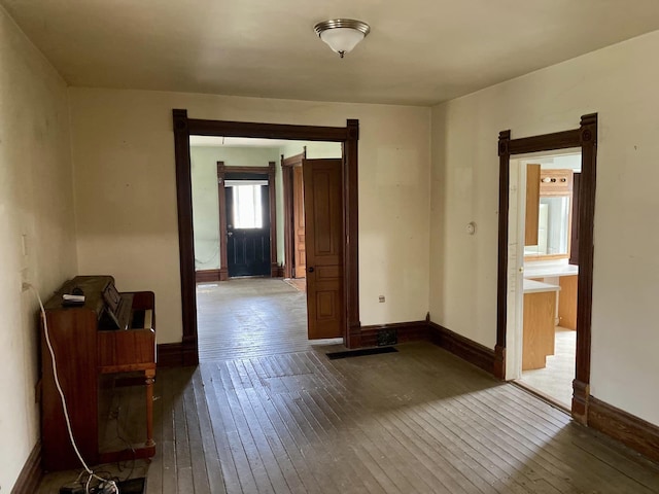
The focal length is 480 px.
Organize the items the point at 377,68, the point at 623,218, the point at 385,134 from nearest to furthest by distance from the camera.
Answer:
the point at 623,218 < the point at 377,68 < the point at 385,134

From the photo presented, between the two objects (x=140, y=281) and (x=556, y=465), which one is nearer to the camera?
(x=556, y=465)

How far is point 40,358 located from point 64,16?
193 cm

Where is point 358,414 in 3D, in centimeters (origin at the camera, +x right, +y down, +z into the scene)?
(22, 124, 354)

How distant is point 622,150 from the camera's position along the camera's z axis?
3029 mm

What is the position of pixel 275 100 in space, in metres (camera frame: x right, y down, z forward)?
(-0.53, -1.43, 4.65)

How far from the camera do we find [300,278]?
373 inches

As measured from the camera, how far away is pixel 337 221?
17.3 feet

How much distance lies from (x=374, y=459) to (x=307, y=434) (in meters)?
0.53

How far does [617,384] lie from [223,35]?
10.9ft

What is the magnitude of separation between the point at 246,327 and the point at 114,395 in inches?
88.1

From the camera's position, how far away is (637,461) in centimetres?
288

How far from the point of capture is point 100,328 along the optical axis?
296 centimetres

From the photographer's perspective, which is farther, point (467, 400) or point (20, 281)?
point (467, 400)

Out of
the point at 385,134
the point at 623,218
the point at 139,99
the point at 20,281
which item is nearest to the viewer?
the point at 20,281

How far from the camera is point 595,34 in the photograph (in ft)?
9.37

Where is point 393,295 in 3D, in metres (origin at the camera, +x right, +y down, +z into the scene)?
(0.71, 0.54, 5.24)

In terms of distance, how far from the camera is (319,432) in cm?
326

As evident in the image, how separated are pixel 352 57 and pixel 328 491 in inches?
108

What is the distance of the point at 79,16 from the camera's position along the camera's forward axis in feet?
8.38

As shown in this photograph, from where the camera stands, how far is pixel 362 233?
5.07 m

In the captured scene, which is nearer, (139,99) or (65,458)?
(65,458)

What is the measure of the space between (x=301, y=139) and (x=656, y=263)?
3209mm
